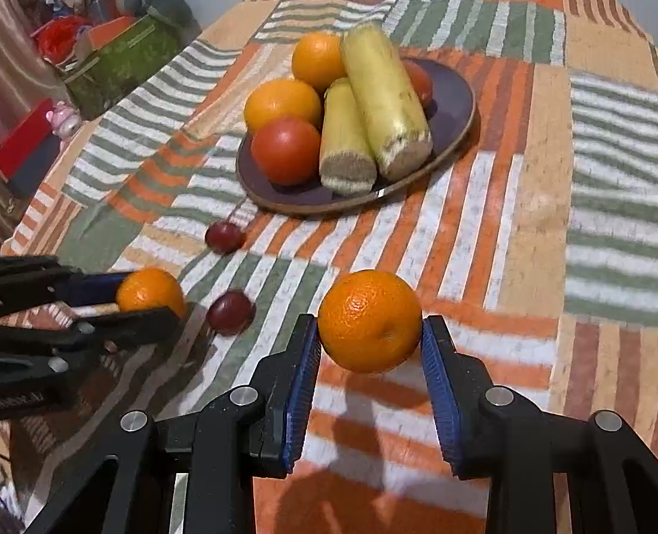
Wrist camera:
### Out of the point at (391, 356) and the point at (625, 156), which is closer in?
point at (391, 356)

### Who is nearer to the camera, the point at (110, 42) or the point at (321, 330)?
point at (321, 330)

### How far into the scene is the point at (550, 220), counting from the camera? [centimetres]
18.0

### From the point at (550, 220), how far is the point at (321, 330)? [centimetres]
14.9

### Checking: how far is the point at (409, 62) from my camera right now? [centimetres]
23.3

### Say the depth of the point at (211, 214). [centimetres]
26.7

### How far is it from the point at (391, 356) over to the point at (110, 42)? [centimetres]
160.7

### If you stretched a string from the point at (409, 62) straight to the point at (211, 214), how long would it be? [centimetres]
18.4

